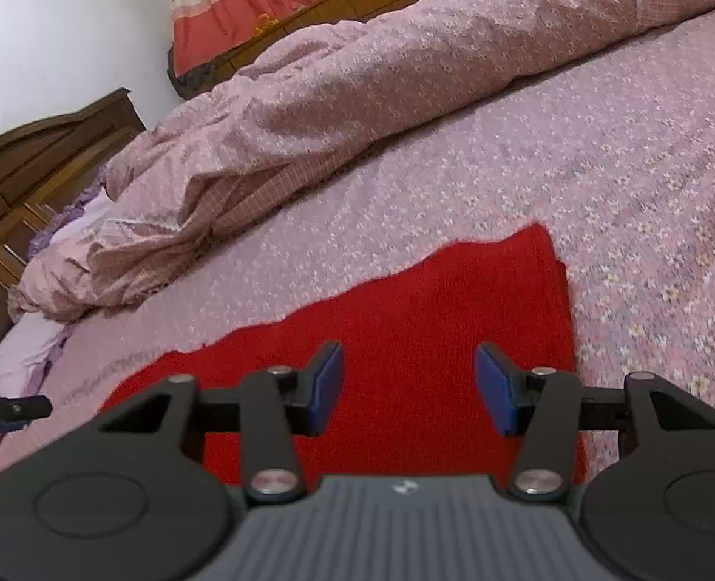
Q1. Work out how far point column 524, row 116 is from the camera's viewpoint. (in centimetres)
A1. It's about 48.6 centimetres away.

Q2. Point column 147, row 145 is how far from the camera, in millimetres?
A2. The camera is 1106 millimetres from point column 147, row 145.

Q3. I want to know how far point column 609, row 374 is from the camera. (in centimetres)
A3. I'd say 21.2 centimetres.

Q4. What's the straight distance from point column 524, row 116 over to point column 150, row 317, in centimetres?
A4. About 62.7 centimetres, straight-line.

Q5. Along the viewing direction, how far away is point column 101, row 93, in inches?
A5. Somewhere near 73.6 inches.

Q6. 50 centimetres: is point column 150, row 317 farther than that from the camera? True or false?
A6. True

